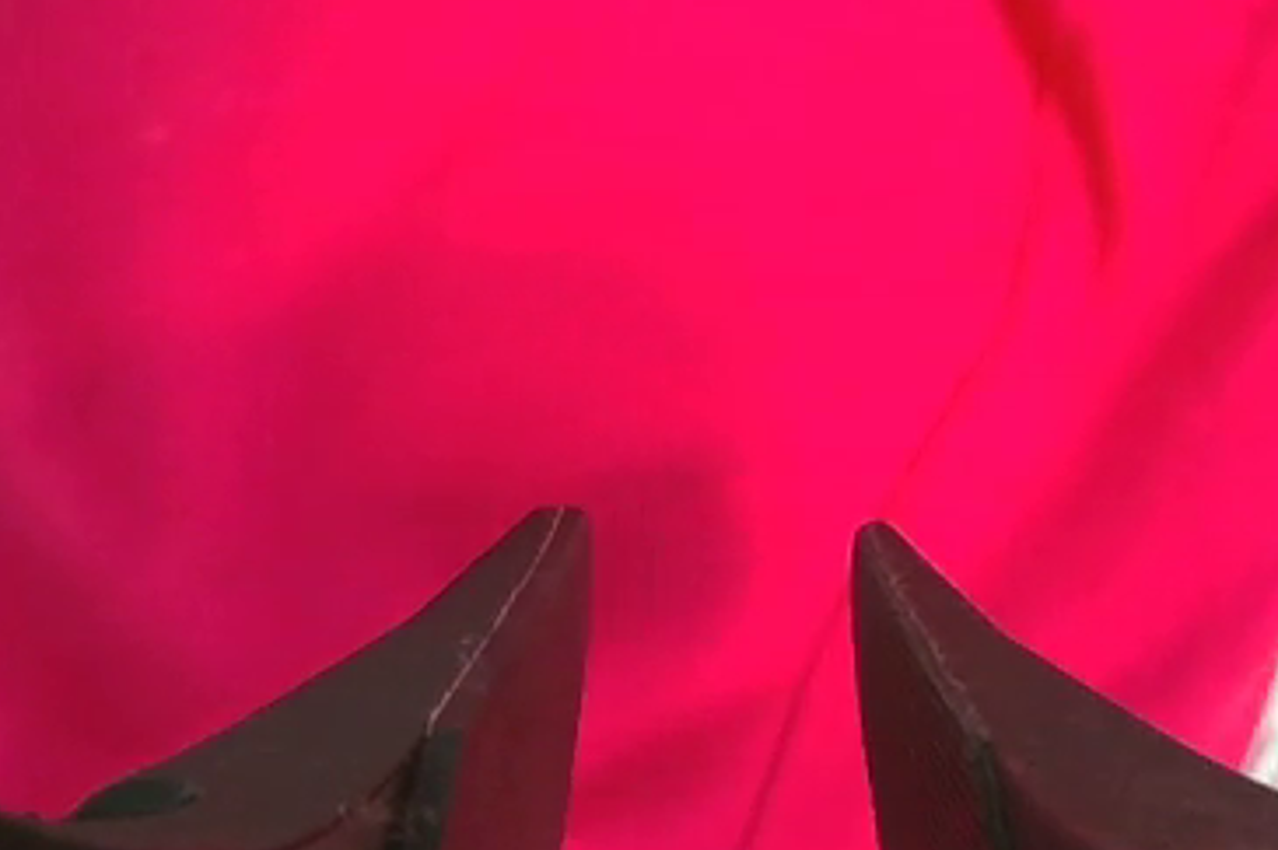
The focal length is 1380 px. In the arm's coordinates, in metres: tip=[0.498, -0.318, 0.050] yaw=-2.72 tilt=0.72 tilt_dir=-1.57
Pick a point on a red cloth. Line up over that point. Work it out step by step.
Red cloth: pixel (285, 92)
Going straight down, the gripper lands at: (651, 485)
Gap right in the image ≈ -0.040 m
Gap up in the image ≈ 0.048 m
Image right, in the arm's axes = (cos(yaw), sin(yaw)) = (cos(-2.72), sin(-2.72)) = (-0.912, -0.409)
Image up, in the arm's axes = (-sin(yaw), cos(yaw)) = (0.409, -0.912)
Move = gap right * image right + gap up * image up = -0.040 * (-0.912, -0.409) + 0.048 * (0.409, -0.912) = (0.056, -0.027) m
Goal = tip + move = (0.498, -0.318) + (0.056, -0.027) = (0.554, -0.345) m
Length of the move = sqrt(0.056^2 + (-0.027)^2) = 0.062 m
Already lined up (within 0.02 m)? 0.062 >= 0.02, so no
